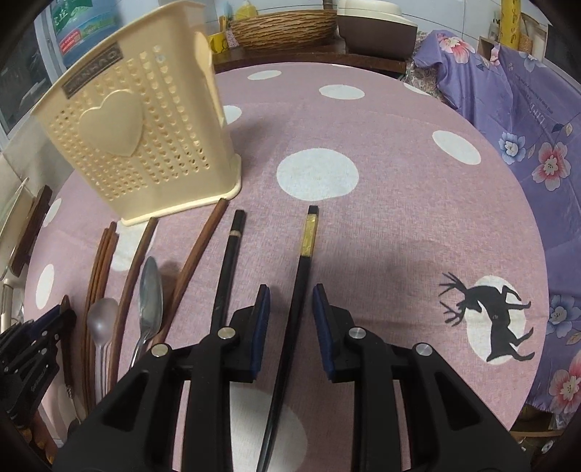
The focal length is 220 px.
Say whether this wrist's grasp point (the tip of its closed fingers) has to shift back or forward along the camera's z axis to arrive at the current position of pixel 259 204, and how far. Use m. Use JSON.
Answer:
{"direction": "forward", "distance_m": 0.044}

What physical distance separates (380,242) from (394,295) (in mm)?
38

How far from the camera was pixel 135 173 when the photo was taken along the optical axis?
0.451 ft

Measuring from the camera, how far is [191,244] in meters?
0.160

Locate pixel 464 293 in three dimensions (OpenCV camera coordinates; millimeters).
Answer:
(119, 40, 116)

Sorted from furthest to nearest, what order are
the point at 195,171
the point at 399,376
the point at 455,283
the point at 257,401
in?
the point at 195,171, the point at 455,283, the point at 257,401, the point at 399,376

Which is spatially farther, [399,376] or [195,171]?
[195,171]

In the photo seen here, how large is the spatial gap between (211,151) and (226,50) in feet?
3.231

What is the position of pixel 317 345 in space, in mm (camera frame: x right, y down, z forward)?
(15, 62, 114)

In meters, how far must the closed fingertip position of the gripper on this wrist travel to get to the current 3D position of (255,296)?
0.024

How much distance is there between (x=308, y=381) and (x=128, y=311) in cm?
14.0

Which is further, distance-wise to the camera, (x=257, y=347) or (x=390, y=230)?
(x=390, y=230)

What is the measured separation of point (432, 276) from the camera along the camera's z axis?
0.127m

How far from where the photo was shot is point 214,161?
150 millimetres

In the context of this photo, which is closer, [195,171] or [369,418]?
[369,418]

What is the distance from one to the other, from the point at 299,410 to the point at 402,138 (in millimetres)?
263

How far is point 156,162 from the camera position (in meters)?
0.135

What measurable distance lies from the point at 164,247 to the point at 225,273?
66mm

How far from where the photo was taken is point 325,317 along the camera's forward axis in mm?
91

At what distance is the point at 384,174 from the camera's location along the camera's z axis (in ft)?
0.591

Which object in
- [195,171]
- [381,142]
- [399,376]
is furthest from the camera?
[381,142]

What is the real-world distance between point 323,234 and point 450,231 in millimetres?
103

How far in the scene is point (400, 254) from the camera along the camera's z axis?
13.8cm

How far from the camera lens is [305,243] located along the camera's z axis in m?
0.148

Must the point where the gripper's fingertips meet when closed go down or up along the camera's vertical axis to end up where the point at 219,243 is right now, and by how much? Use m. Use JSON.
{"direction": "up", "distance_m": 0.030}

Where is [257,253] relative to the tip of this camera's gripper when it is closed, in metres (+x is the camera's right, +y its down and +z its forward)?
(-0.024, -0.024, 0.020)

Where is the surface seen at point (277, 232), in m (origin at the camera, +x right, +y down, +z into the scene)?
(-0.010, -0.002, 0.158)
